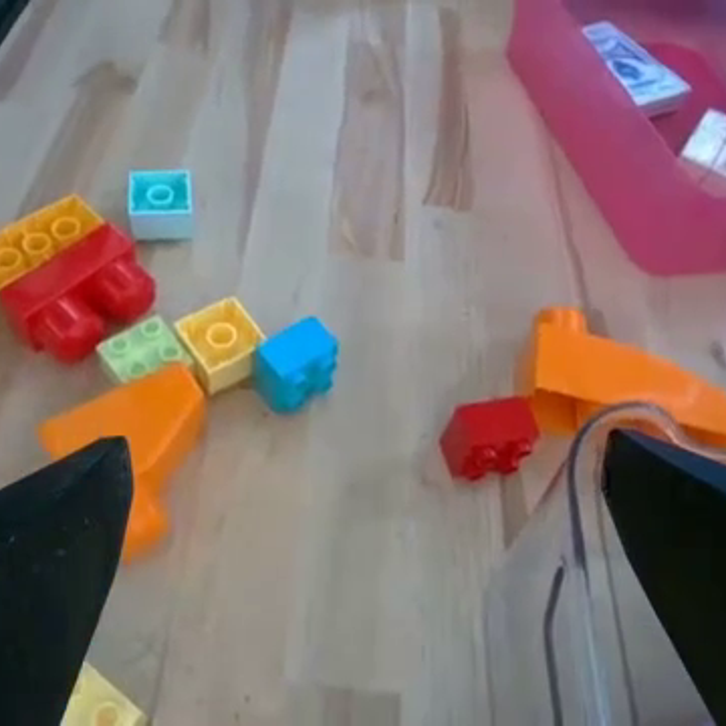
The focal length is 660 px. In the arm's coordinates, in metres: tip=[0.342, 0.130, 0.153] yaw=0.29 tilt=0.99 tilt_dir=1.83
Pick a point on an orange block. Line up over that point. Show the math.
Orange block: at (148, 412)
Going straight down, the gripper lands at: (330, 671)
Gap right in the picture ~ -0.073 m
Gap up in the picture ~ 0.087 m
Picture right, in the arm's axes = (cos(yaw), sin(yaw)) = (cos(0.29), sin(0.29)) = (0.958, 0.286)
Picture up, in the arm's axes = (-sin(yaw), cos(yaw)) = (-0.286, 0.958)
Move = gap right * picture right + gap up * picture up = -0.073 * (0.958, 0.286) + 0.087 * (-0.286, 0.958) = (-0.095, 0.062) m
Goal = tip + move = (0.342, 0.130) + (-0.095, 0.062) = (0.247, 0.192) m
Distance to move = sqrt((-0.095)**2 + 0.062**2) = 0.113 m
Lined up before moving (within 0.02 m)? 0.113 >= 0.02, so no
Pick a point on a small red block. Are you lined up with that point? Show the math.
Small red block: at (489, 436)
Going straight down, the gripper lands at: (330, 671)
Gap right in the picture ~ 0.064 m
Gap up in the picture ~ 0.085 m
Picture right, in the arm's axes = (cos(yaw), sin(yaw)) = (cos(0.29), sin(0.29)) = (0.958, 0.286)
Picture up, in the arm's axes = (-sin(yaw), cos(yaw)) = (-0.286, 0.958)
Move = gap right * picture right + gap up * picture up = 0.064 * (0.958, 0.286) + 0.085 * (-0.286, 0.958) = (0.037, 0.100) m
Goal = tip + move = (0.342, 0.130) + (0.037, 0.100) = (0.379, 0.230) m
Distance to move = sqrt(0.037**2 + 0.100**2) = 0.107 m
Lined up (within 0.02 m)? 0.107 >= 0.02, so no
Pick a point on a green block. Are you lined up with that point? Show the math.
Green block: at (144, 349)
Going straight down, the gripper lands at: (330, 671)
Gap right in the picture ~ -0.083 m
Gap up in the picture ~ 0.124 m
Picture right, in the arm's axes = (cos(yaw), sin(yaw)) = (cos(0.29), sin(0.29)) = (0.958, 0.286)
Picture up, in the arm's axes = (-sin(yaw), cos(yaw)) = (-0.286, 0.958)
Move = gap right * picture right + gap up * picture up = -0.083 * (0.958, 0.286) + 0.124 * (-0.286, 0.958) = (-0.115, 0.095) m
Goal = tip + move = (0.342, 0.130) + (-0.115, 0.095) = (0.227, 0.225) m
Distance to move = sqrt((-0.115)**2 + 0.095**2) = 0.149 m
Lined up (within 0.02 m)? 0.149 >= 0.02, so no
